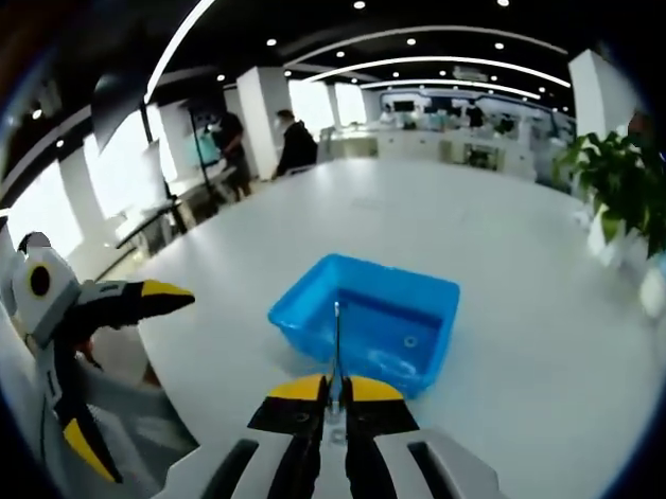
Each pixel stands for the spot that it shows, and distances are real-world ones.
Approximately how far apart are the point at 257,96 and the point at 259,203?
3.27 m

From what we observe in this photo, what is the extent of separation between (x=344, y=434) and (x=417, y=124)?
5292mm

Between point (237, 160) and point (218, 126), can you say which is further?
point (237, 160)

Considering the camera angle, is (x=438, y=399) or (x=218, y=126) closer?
(x=438, y=399)

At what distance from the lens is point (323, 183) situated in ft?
2.56

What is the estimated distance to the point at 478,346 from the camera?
0.631 feet

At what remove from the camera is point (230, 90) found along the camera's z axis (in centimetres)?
298.8

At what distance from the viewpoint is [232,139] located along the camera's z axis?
6.351 ft

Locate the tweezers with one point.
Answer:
(336,339)

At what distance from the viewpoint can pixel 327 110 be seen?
4.26 metres

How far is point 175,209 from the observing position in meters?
0.75

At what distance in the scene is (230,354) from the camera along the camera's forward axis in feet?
0.78

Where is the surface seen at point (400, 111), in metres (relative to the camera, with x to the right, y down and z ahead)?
(1.465, -3.073, 4.148)

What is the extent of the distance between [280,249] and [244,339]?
212mm

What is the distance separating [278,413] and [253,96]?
3.98 meters

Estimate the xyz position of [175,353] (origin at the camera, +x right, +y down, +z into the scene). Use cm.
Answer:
(-22.8, 14.4, 24.0)

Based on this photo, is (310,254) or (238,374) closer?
(238,374)

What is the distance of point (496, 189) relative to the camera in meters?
0.58

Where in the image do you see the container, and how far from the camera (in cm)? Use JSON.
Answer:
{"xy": [367, 323], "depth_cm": 24.9}
